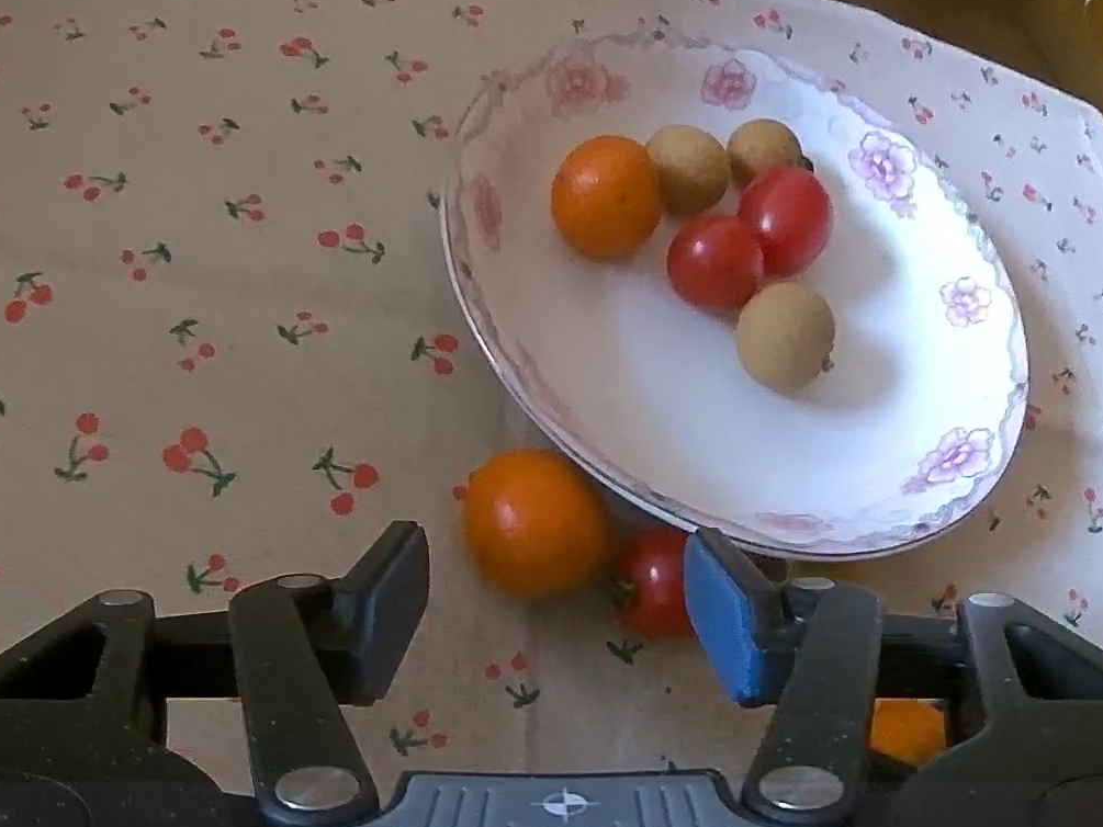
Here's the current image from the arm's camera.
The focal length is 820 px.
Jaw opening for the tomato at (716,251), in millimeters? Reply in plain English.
27mm, roughly.

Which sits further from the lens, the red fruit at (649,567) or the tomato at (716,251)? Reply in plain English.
The tomato is the more distant one.

